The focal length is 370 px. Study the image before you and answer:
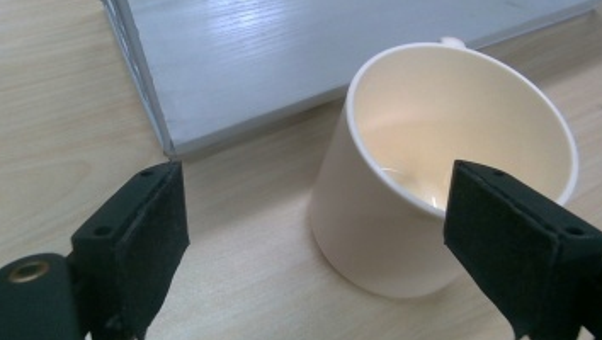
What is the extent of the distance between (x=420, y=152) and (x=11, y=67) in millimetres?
272

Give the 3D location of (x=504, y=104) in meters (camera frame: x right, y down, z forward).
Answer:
(0.085, -0.028, 0.159)

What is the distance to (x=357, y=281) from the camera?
17.8 centimetres

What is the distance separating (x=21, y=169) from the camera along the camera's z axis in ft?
0.654

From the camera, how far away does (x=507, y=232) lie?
0.256 feet

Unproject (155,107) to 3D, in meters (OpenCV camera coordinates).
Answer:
(-0.071, -0.030, 0.175)

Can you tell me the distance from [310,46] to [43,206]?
7.56 inches

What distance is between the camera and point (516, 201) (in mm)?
77

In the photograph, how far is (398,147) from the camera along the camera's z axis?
21.0 cm

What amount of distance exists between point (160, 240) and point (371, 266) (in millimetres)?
104

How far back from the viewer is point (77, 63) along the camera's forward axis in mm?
245

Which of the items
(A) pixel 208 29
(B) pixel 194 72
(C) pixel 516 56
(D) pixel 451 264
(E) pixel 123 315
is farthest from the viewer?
(C) pixel 516 56

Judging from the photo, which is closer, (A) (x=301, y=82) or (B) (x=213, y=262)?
(B) (x=213, y=262)

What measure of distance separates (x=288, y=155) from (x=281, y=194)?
0.089 feet

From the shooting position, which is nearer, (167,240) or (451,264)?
(167,240)

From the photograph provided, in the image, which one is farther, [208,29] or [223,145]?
[208,29]

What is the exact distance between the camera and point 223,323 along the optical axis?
17.3cm

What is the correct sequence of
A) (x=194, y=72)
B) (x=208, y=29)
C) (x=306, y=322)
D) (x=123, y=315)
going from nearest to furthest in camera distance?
(x=123, y=315), (x=306, y=322), (x=194, y=72), (x=208, y=29)

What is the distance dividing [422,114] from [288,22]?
0.135 metres

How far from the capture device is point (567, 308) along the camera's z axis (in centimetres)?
7.0

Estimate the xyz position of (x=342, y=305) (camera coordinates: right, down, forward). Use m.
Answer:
(0.020, 0.066, 0.185)

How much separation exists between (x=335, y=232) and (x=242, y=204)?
0.063 meters

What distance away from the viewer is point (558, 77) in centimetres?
29.3
